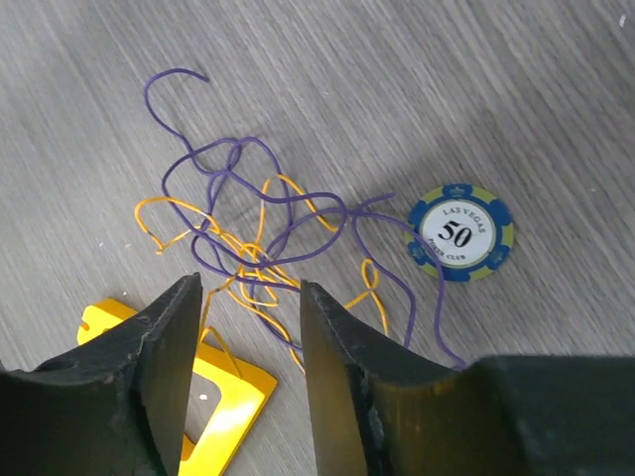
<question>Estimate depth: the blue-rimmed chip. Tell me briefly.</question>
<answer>Estimated at 0.171 metres.</answer>
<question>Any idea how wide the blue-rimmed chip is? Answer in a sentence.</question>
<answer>My estimate is 0.031 metres.</answer>
